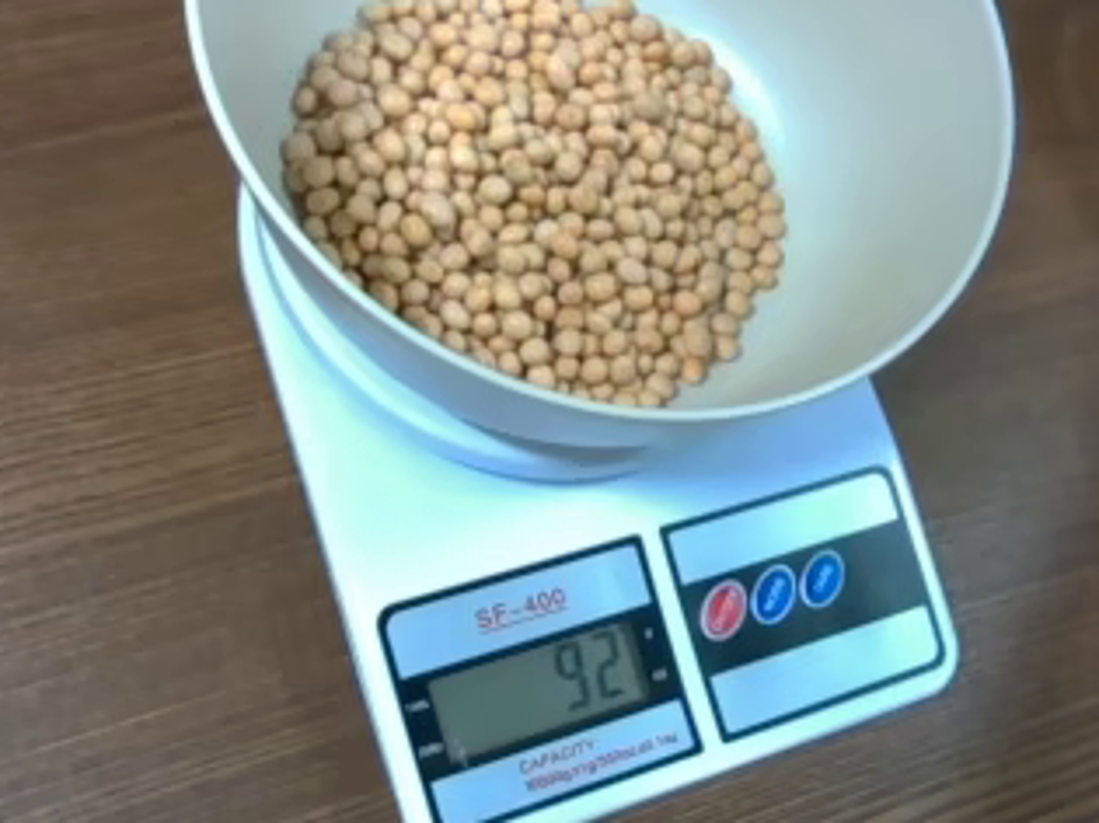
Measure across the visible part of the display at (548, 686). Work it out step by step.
Real size: about 5.0 cm
Edge pixels: (439, 726), (636, 655)
Apparent size = sqrt((636 - 439)^2 + (726 - 655)^2) = 209 px
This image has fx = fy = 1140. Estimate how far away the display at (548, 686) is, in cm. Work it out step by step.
Distance from the camera = focal length * real size / apparent size = 1140 * 5.0 / 209 = 27.3 cm
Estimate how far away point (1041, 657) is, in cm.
32.0
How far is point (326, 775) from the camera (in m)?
0.269
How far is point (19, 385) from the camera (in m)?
0.276
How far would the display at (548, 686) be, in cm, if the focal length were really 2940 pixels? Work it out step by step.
Distance from the camera = focal length * real size / apparent size = 2940 * 5.0 / 209 = 70.3 cm
